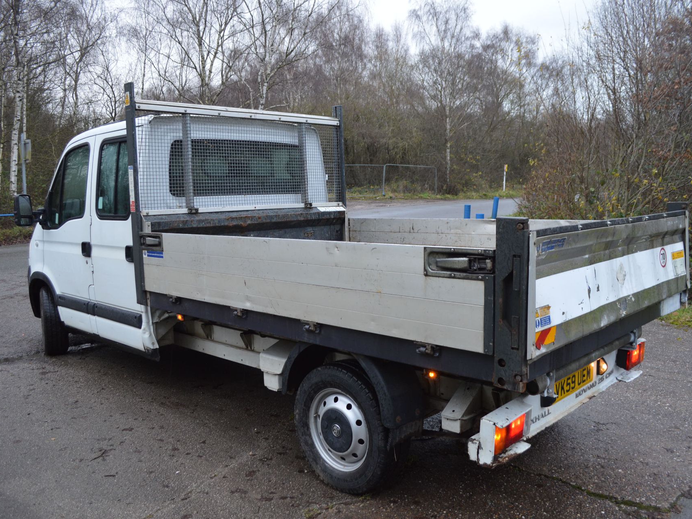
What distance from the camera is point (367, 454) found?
10.7 feet

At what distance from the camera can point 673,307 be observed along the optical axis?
3.91m

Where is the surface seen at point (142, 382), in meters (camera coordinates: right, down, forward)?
(-1.91, 1.16, 5.44)

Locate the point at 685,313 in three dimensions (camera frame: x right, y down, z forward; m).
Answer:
(4.35, 0.69, 7.38)

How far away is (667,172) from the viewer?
919 centimetres

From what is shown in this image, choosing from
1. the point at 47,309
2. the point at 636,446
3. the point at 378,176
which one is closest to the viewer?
the point at 636,446

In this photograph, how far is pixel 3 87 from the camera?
19600 millimetres

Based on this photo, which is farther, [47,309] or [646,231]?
[47,309]

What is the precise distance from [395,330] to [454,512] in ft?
3.77

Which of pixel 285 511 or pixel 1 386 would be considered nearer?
pixel 285 511

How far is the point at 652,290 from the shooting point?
3.57 meters

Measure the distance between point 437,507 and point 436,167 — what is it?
103 ft

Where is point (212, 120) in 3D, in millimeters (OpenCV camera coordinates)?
(-1170, -1224, 5078)

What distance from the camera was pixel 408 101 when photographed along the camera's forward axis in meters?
34.0

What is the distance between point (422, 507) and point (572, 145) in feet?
27.3

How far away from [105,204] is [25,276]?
756 cm

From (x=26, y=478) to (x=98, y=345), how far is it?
3164mm

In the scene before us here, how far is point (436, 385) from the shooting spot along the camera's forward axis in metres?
3.35

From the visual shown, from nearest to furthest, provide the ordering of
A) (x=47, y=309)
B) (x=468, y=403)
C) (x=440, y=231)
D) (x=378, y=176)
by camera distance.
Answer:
(x=468, y=403) < (x=440, y=231) < (x=47, y=309) < (x=378, y=176)

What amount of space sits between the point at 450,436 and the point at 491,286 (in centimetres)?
111

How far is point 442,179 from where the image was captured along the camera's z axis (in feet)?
110

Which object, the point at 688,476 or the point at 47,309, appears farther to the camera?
the point at 47,309

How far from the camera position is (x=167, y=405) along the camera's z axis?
16.0 feet
